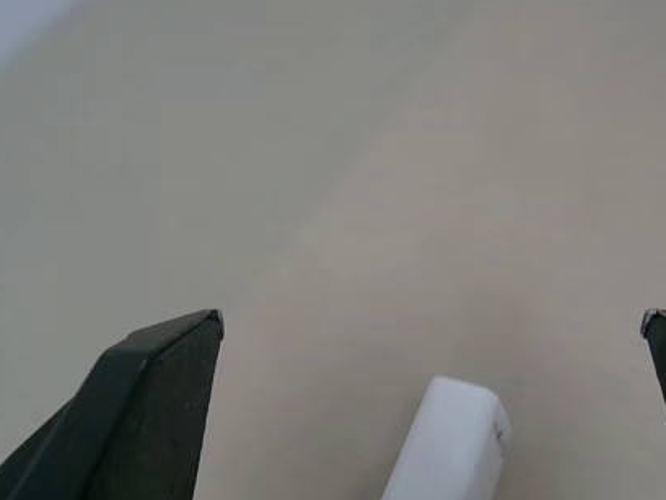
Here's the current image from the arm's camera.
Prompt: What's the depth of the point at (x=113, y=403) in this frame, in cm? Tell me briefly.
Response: That's 6.9cm.

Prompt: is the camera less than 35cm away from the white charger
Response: Yes.

